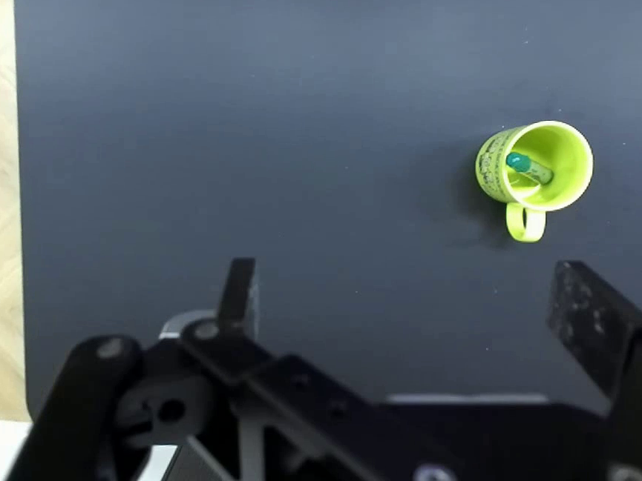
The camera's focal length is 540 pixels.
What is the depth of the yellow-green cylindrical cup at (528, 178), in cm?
51.5
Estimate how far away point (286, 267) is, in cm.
63.6
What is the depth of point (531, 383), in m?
0.650
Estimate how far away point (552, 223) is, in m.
0.627
